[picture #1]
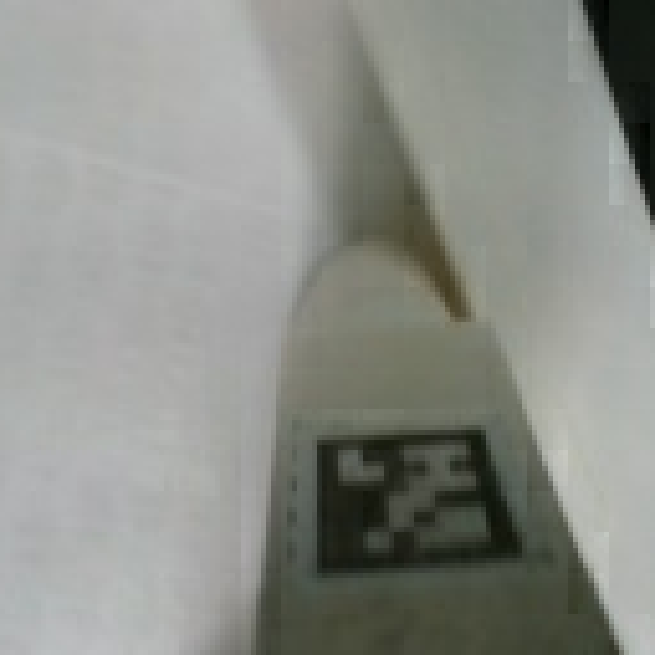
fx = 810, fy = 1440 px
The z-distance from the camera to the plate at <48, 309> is 14.4 cm.
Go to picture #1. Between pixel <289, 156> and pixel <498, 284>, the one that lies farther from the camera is pixel <289, 156>.
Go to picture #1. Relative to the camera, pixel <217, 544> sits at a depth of 15.2 cm.
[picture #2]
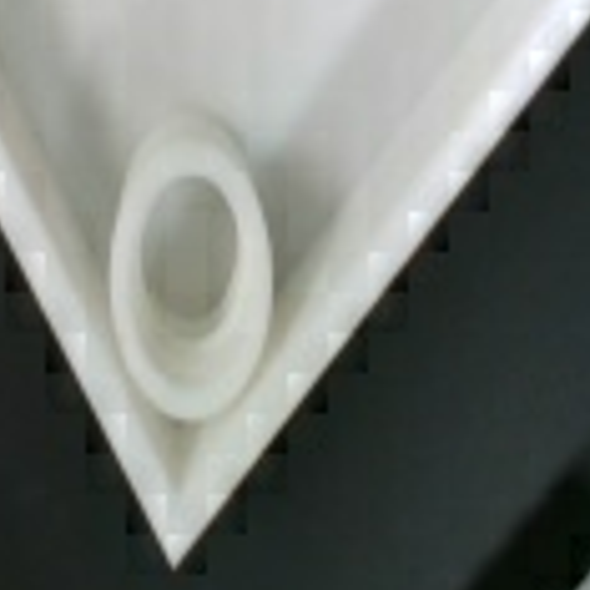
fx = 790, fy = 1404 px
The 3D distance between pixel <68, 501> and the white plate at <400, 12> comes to 9.9 cm.
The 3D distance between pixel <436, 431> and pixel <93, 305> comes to 8.7 cm.
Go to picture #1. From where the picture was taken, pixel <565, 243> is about 12.1 cm away.
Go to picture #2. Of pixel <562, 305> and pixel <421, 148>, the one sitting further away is pixel <562, 305>.
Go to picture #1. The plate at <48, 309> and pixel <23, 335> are 0.5 cm apart.
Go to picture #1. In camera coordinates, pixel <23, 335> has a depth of 14.4 cm.
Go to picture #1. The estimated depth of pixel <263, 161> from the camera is 14.2 cm.
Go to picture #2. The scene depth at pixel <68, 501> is 18.4 cm.
